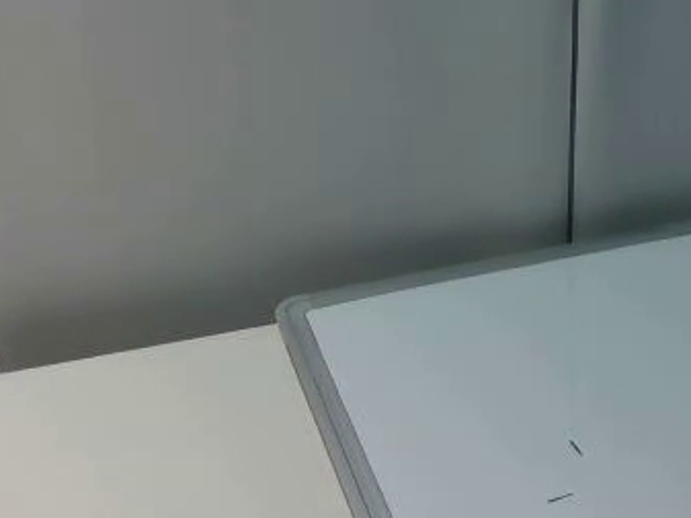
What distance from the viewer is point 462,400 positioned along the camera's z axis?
2.284ft

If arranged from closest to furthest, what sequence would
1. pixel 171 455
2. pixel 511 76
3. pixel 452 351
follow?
pixel 171 455 < pixel 452 351 < pixel 511 76

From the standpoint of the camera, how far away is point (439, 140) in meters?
0.805

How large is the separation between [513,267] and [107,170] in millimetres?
265

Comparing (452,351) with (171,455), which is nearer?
(171,455)

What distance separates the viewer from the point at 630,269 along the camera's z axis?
0.805 m

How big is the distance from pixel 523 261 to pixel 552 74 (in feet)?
0.399

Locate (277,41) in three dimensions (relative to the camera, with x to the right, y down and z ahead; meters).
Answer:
(-0.040, -0.128, 0.751)

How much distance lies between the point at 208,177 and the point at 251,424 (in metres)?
0.169

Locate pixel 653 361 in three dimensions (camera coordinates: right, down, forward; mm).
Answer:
(177, 59, 715)

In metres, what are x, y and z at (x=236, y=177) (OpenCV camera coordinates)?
(-0.068, -0.051, 0.789)

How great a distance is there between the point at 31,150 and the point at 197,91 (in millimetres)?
103

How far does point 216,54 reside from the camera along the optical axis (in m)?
0.748

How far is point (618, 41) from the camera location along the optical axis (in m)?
0.796

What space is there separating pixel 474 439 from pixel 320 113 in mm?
233

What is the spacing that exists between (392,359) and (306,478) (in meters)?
0.109

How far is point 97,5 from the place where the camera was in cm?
72.0

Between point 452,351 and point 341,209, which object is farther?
point 341,209

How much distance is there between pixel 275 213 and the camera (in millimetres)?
807

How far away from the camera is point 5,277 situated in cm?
79.1

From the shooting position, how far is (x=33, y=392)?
2.455ft

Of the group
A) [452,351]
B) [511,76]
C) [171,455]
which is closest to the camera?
[171,455]

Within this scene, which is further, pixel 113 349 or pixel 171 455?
pixel 113 349
